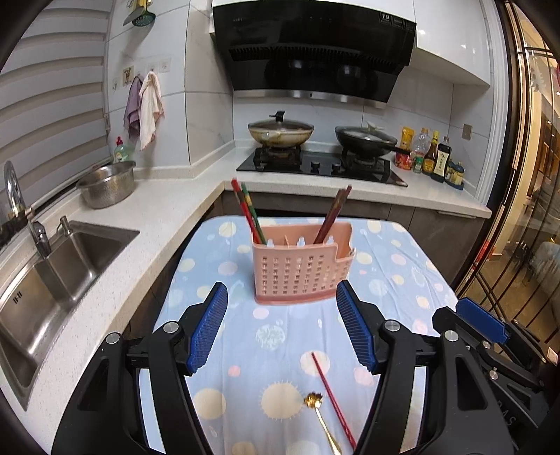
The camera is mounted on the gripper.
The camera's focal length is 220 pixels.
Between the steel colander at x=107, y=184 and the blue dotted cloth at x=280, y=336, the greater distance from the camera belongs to the steel colander.
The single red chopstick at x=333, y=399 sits 23.9 cm from the camera.
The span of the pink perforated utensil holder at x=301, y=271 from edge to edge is 17.6 cm.
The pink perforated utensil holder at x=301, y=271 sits 36.0 cm from the camera.
